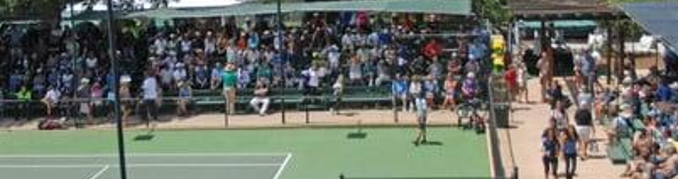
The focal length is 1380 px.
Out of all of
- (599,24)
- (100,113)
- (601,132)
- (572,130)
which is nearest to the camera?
(572,130)

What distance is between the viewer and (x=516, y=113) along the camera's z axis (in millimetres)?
31557

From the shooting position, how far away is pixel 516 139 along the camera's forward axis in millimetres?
28264

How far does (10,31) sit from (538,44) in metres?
15.1

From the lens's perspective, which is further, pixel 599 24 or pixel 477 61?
pixel 599 24

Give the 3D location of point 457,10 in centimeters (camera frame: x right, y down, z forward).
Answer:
(285, -189, 3341)

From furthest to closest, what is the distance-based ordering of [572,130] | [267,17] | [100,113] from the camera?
[267,17] > [100,113] > [572,130]

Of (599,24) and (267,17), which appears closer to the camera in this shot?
(267,17)

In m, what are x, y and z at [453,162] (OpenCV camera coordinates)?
(2.19, 1.40, 26.55)

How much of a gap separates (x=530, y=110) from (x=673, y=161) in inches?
428

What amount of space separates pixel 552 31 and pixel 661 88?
1394 centimetres

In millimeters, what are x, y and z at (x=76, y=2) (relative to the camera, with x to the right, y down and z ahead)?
(-6960, -2312, 36539)

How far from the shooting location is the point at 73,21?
108 feet

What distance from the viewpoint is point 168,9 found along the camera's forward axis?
3715 cm

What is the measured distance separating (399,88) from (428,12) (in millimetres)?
2521

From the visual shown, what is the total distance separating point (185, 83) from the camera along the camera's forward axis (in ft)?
109

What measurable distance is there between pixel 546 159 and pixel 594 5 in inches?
522

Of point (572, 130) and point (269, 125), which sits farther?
point (269, 125)

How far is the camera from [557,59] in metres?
38.9

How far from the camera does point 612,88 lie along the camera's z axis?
34.2 m

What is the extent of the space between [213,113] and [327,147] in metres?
5.44

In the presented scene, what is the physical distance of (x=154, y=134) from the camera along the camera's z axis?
103ft

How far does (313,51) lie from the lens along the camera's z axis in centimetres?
3515
